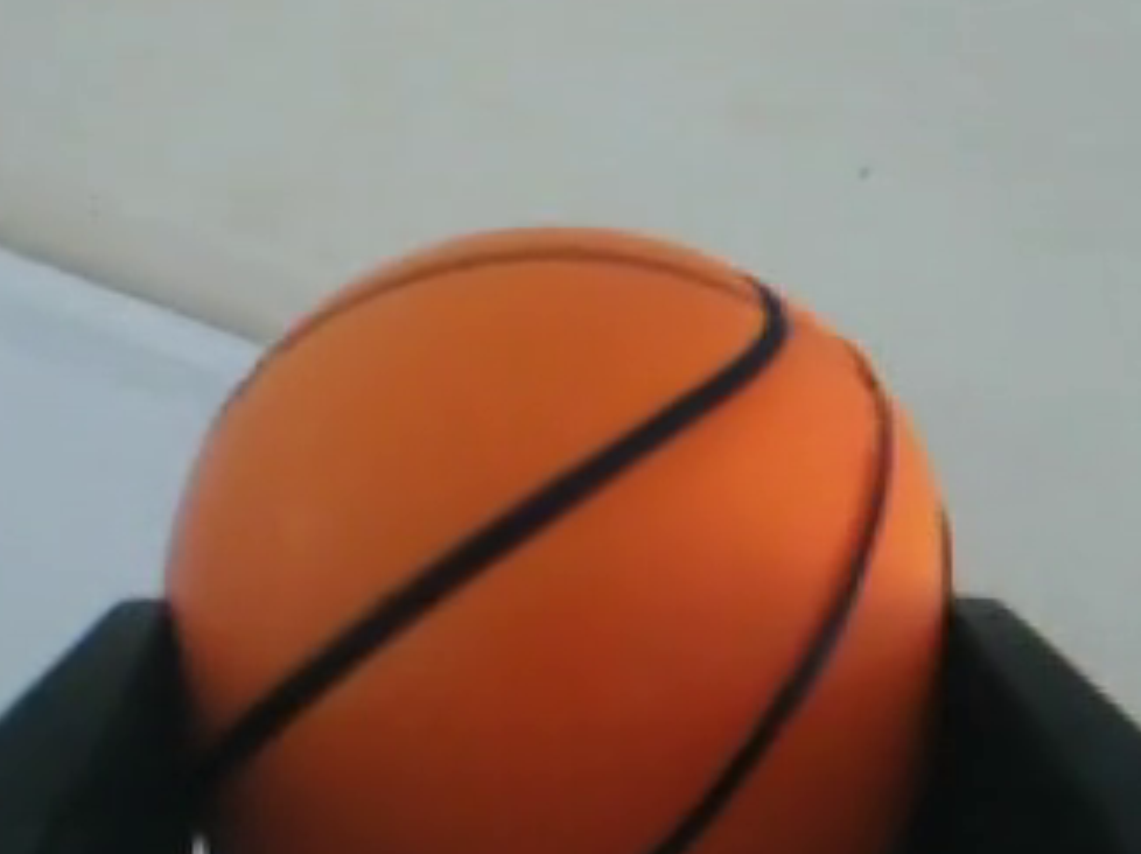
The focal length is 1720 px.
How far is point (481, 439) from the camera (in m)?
0.10
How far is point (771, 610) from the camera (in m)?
0.10
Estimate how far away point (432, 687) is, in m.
0.10
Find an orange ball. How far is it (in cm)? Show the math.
Position in the image: (558, 558)
Opposite edges: (187, 656), (936, 656)
Size in the image = 936 - 187 = 749 px
True size ~ 4.7 cm
Distance from the camera = focal length * true size / size in the image = 1720 * 4.7 / 749 = 10.8 cm
